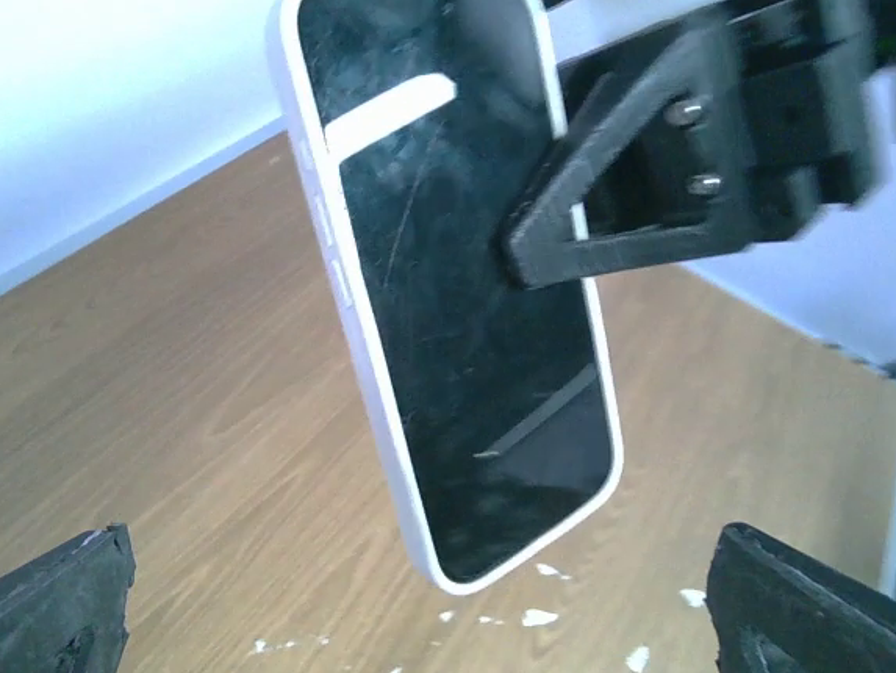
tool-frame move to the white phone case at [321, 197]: 2 cm to the left, 4 cm up, 6 cm forward
